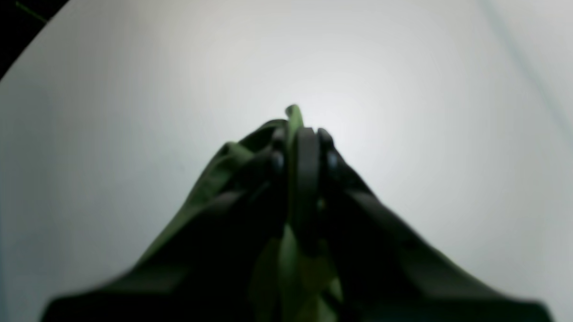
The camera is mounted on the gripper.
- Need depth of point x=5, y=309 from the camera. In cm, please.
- Point x=5, y=309 sits about 14.9 centimetres away.
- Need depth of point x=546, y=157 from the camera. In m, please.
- I'd estimate 0.204 metres.
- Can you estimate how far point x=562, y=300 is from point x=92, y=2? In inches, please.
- 16.5 inches
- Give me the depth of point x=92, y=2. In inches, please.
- 8.3 inches from the camera.
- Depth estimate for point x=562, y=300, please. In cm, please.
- About 17.2 centimetres from the camera.
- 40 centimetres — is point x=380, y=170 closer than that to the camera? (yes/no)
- Yes
